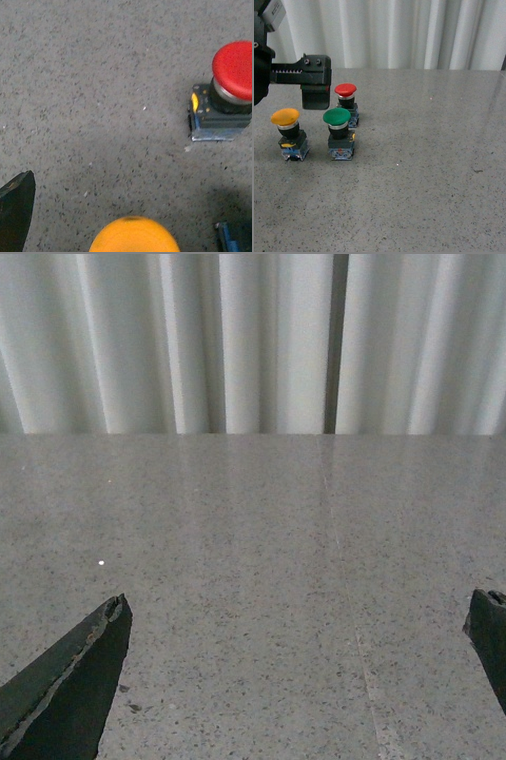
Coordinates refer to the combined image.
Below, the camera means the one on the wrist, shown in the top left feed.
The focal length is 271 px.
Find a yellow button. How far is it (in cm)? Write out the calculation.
Position in the image: (134, 249)
Edge pixels: (90, 247), (178, 247)
Span in the image = 178 - 90 = 88 px
Real span: about 3.5 cm
Distance from the camera = focal length * real span / span in the image = 271 * 3.5 / 88 = 10.8 cm
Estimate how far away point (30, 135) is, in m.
0.208
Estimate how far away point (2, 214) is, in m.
0.076
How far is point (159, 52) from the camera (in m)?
0.243
